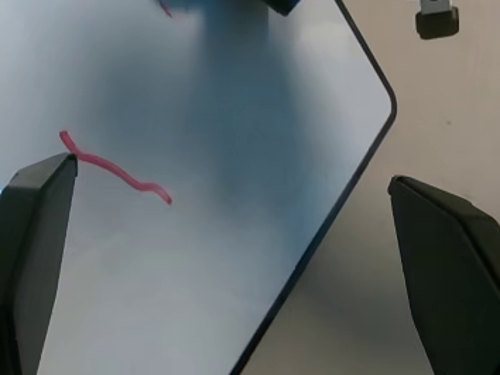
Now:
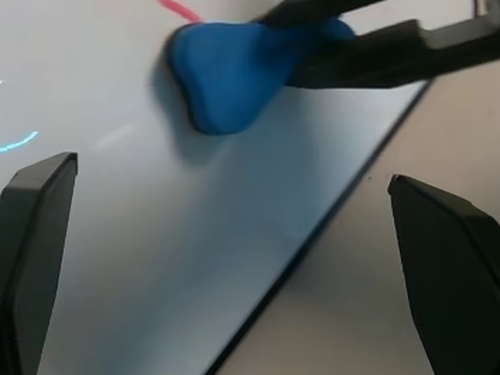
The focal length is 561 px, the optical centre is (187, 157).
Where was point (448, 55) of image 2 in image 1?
moved
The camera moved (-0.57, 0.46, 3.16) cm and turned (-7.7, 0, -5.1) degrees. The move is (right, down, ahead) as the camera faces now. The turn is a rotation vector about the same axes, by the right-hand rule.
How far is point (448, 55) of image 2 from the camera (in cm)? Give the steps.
Same point in image 1: it moved, so can't triangulate
Estimated depth ≈ 18.2 cm
